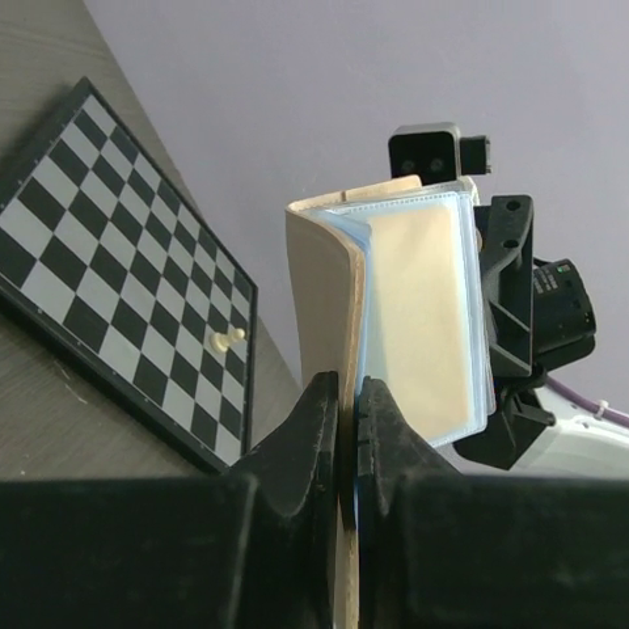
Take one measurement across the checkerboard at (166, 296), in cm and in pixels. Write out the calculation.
True span: about 29.7 cm
Edges: (19, 171), (249, 366)
Apparent span = sqrt((249 - 19)^2 + (366 - 171)^2) = 302 px
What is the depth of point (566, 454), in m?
0.440
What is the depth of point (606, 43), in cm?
68.4
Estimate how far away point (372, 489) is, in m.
0.075
